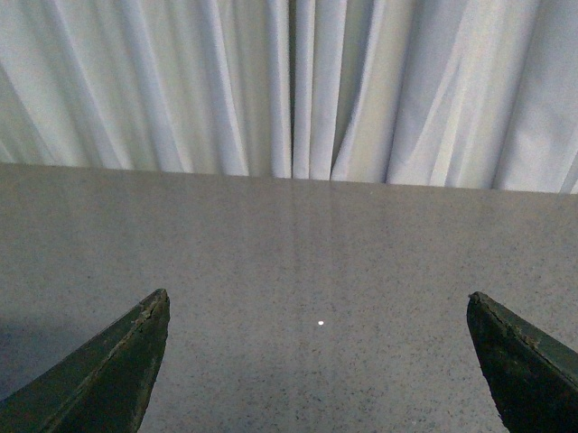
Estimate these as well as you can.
Figure out the depth difference between the white pleated curtain at (289, 85) and the closer point (146, 341)
517 millimeters

Is point (467, 22) more distant from the camera than 400 millimeters?
Yes

Tell me which of point (147, 58) and point (221, 399) is more distant from the lens.
Point (147, 58)

How far from the camera would you say point (549, 186) is?
593 millimeters

Estimate depth: point (300, 297).
423 millimeters

Say the depth of point (222, 120).
656 millimeters

